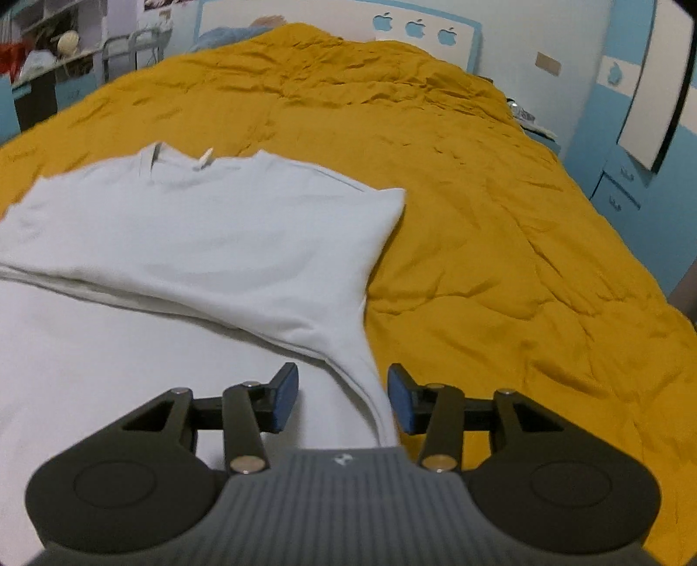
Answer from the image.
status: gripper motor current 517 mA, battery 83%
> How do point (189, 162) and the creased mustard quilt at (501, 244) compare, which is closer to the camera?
the creased mustard quilt at (501, 244)
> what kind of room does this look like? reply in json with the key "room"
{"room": "bedroom"}
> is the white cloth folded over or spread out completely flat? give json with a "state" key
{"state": "folded over"}
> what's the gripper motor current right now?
the gripper motor current is 517 mA.
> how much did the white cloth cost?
i can't tell what the white cloth cost from a photo.
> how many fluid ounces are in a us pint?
there are 16 us fluid ounces in a us pint.
